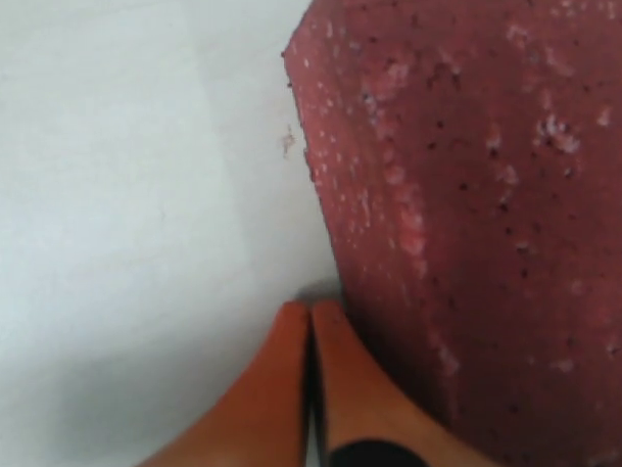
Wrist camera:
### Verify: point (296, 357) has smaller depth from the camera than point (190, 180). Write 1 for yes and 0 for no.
1

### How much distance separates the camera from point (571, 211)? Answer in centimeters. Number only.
9.0

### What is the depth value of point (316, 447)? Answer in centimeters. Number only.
10.7

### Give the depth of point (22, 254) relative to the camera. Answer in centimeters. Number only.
11.3

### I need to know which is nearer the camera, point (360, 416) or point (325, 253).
point (360, 416)

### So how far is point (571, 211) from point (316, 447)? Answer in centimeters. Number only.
6.8

